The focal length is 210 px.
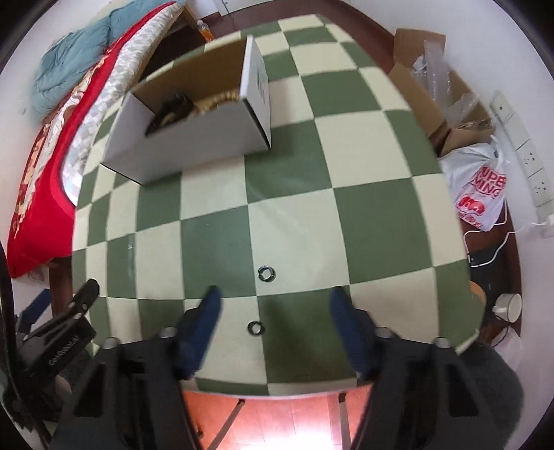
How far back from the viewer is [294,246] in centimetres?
17.4

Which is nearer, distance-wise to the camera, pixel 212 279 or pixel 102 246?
pixel 212 279

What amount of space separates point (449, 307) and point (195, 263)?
238mm

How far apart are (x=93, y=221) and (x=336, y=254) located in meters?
0.369

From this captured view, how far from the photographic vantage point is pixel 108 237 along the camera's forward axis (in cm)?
24.0

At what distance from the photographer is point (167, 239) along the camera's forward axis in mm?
208

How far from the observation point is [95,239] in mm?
250

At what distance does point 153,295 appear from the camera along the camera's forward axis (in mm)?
201

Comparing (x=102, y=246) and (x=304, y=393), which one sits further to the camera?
(x=102, y=246)

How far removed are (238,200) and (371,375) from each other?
0.173 m

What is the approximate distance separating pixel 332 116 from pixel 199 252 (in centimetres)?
19.0

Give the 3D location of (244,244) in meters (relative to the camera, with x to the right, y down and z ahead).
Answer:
(-0.027, 0.008, 0.185)

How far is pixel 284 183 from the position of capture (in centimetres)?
18.6

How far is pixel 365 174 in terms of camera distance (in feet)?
0.557

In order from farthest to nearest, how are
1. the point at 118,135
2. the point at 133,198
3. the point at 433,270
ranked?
1. the point at 133,198
2. the point at 118,135
3. the point at 433,270

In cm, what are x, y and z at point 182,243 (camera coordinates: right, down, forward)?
(-9.3, 0.8, 20.2)

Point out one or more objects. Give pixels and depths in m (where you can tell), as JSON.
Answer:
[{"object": "black band", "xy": [171, 107]}, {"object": "white plastic bag", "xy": [480, 187]}, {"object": "white cardboard box", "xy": [194, 138], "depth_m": 0.167}, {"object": "checkered table", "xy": [294, 215], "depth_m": 0.179}, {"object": "open brown carton", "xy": [443, 93]}]

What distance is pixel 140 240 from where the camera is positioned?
0.219 meters
